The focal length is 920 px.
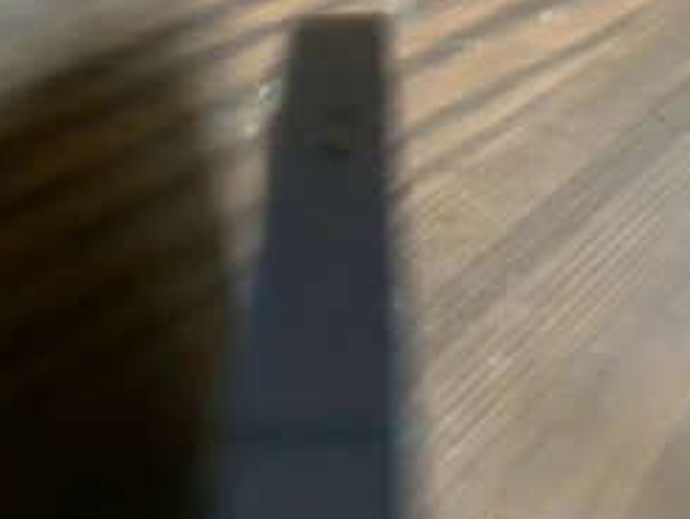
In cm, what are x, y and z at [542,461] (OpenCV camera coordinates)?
(3.9, 3.9, 17.6)

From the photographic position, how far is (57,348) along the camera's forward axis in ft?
0.273

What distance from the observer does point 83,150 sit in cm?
8.0

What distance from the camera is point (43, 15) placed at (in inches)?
2.92

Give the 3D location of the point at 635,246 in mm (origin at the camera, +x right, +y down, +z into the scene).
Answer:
(59, -3, 184)

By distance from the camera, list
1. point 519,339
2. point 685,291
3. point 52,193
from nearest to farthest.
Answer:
point 52,193
point 519,339
point 685,291

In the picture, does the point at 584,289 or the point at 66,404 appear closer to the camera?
the point at 66,404

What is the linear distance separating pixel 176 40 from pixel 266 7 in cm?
1.2

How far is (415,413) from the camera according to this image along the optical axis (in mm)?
134

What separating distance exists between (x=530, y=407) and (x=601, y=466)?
0.166 ft

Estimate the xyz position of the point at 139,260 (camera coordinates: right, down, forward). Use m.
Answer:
(-0.019, 0.000, 0.088)

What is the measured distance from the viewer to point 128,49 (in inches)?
3.18

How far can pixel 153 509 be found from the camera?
0.098m

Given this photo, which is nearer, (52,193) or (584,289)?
(52,193)

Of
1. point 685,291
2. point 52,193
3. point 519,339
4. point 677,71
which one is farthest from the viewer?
point 685,291

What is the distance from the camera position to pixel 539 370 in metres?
0.164

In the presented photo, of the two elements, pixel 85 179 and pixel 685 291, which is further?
pixel 685 291

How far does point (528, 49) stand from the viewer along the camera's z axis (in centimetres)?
13.1

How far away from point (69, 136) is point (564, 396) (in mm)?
124

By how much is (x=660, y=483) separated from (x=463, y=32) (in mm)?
173

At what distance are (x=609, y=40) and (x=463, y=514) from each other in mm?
83

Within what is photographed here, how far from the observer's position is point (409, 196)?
11.8cm

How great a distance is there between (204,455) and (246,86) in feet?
0.133
